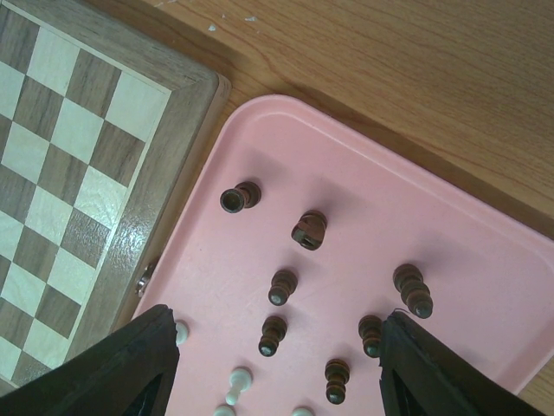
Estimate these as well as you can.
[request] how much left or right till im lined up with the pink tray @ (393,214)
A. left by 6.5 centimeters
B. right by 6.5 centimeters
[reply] B.
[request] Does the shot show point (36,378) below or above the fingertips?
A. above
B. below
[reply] B.
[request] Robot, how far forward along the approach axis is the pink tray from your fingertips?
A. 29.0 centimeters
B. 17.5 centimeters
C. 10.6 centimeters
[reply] C.
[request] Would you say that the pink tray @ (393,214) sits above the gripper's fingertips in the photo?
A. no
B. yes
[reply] B.
